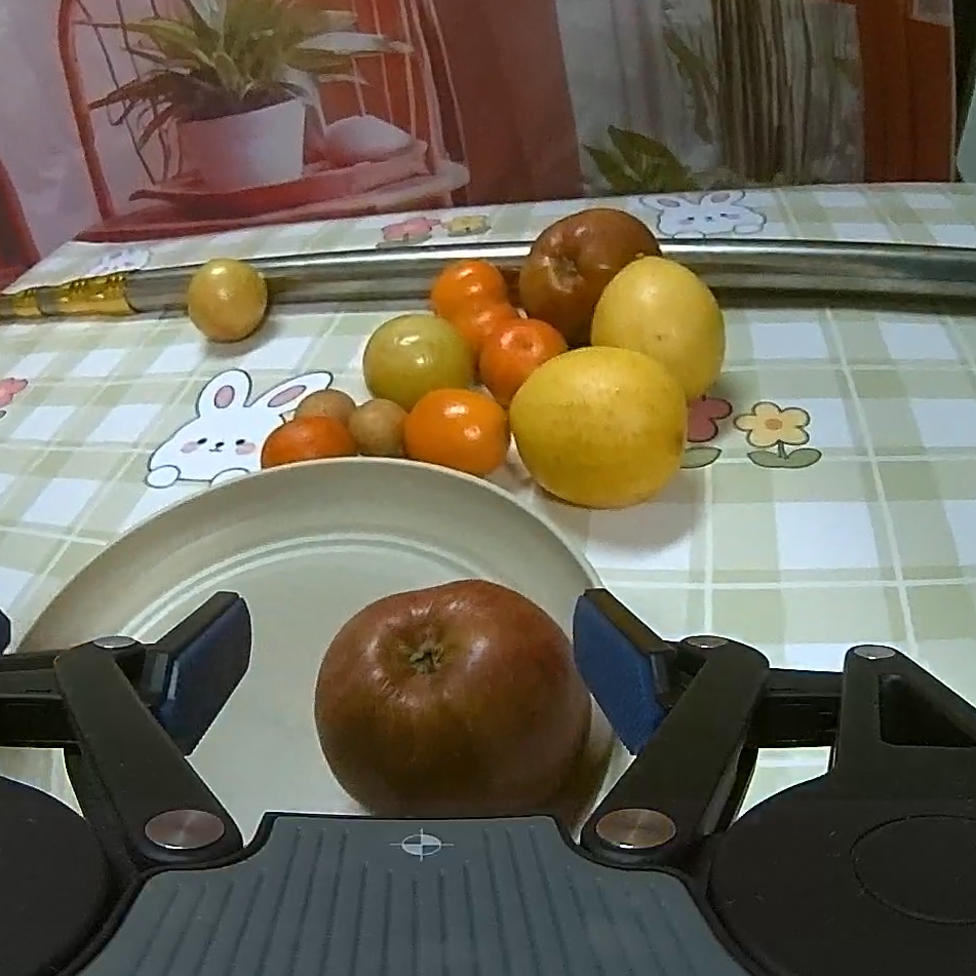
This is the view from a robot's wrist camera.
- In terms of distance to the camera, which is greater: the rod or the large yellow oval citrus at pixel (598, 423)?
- The rod
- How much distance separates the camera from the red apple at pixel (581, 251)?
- Roughly 13 inches
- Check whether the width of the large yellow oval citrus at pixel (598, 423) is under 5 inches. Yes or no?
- Yes
